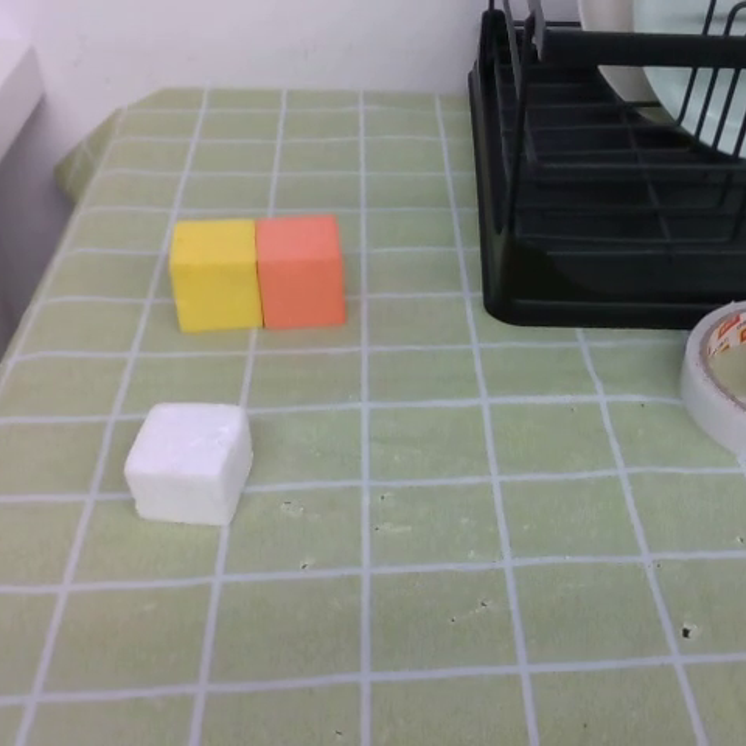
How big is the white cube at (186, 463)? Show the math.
Physical span ~ 4.5 cm
Endpoints: (126, 460), (250, 467)
Span in the image = sqrt((250 - 126)**2 + (467 - 460)**2) = 124 px
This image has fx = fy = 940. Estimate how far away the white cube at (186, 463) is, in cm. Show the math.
Distance from the camera = focal length * physical span / span in the image = 940 * 4.5 / 124 = 34.1 cm
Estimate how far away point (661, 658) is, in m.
0.30
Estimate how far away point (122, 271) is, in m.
0.48
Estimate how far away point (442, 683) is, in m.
0.29
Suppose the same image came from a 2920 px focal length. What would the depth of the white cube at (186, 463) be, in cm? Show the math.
Distance from the camera = focal length * physical span / span in the image = 2920 * 4.5 / 124 = 106.0 cm
